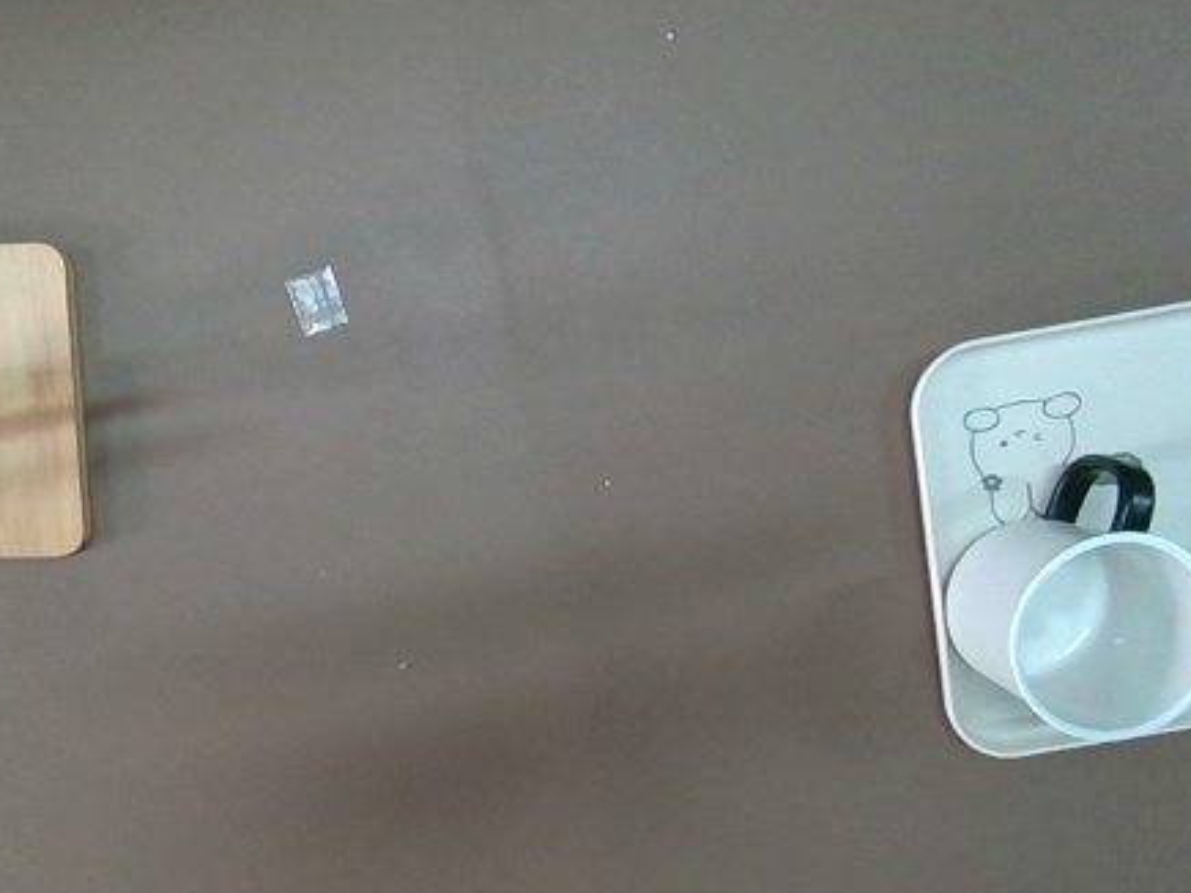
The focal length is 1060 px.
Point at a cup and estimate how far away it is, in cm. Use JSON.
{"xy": [1096, 639], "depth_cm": 55.2}
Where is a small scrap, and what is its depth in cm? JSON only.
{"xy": [316, 297], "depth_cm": 53.7}
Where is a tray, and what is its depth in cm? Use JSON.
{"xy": [987, 401], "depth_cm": 53.5}
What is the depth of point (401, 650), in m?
0.563
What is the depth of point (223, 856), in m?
0.583
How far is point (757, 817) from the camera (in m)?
0.571
